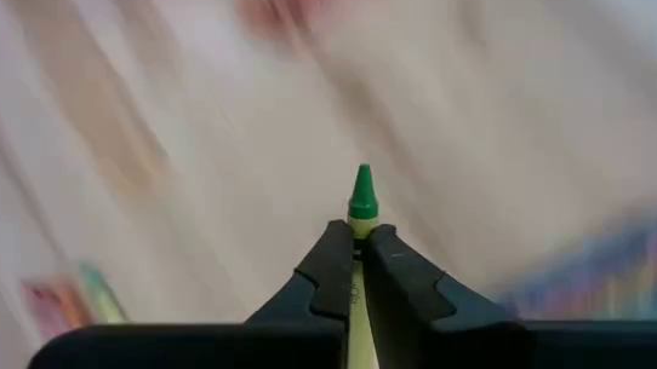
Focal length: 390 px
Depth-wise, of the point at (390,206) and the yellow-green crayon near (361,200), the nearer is the yellow-green crayon near (361,200).
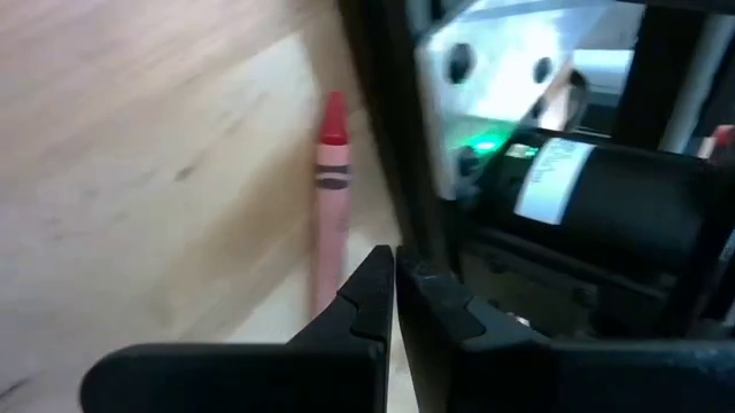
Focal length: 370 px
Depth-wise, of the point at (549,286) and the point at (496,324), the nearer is the point at (496,324).
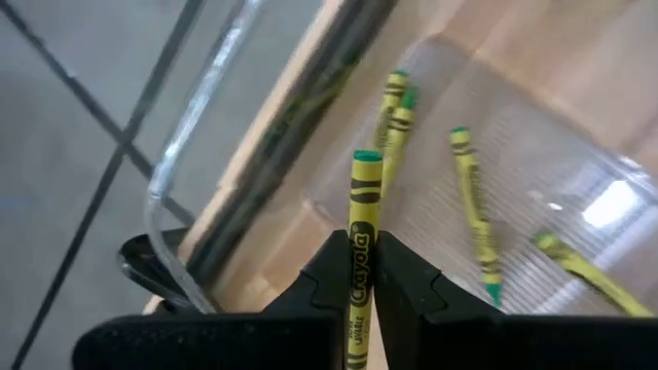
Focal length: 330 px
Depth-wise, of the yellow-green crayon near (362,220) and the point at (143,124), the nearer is the yellow-green crayon near (362,220).
